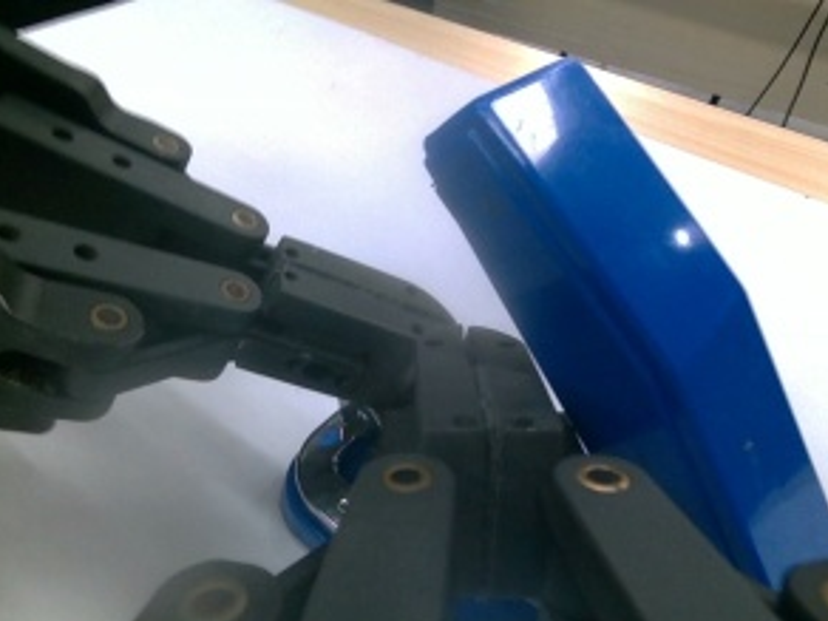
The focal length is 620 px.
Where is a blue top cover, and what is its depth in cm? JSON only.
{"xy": [613, 279], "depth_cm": 6.9}
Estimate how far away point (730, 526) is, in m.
0.072
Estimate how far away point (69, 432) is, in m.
0.164
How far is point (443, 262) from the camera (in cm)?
21.4
